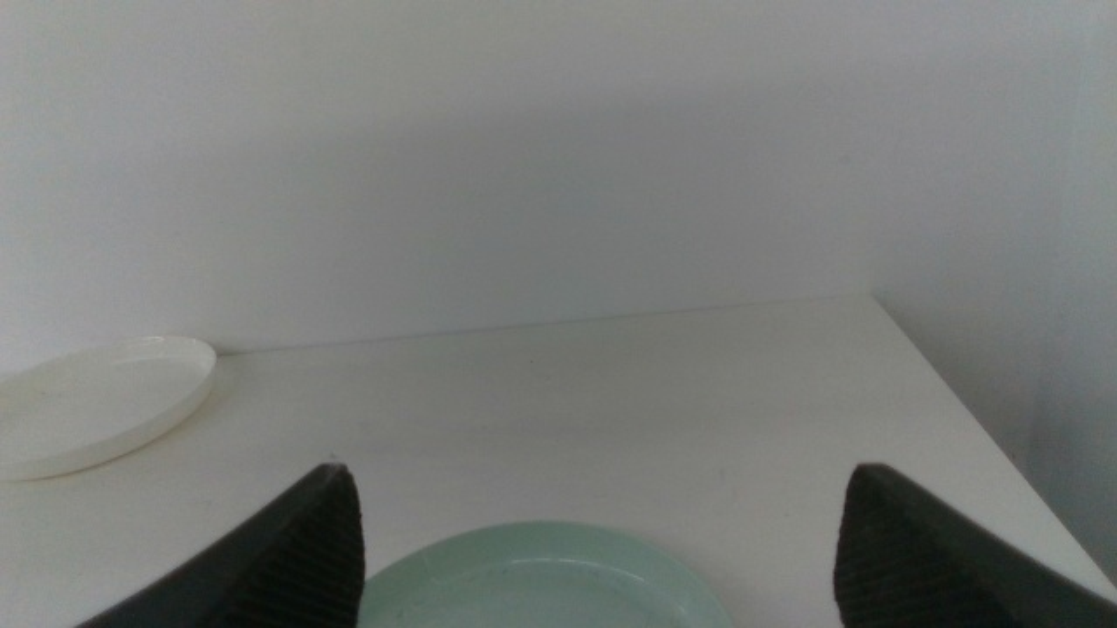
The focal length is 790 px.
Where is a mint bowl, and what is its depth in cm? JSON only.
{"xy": [543, 576], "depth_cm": 38.2}
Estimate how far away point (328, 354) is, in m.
0.661
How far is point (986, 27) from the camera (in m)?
0.562
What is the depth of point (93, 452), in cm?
53.3
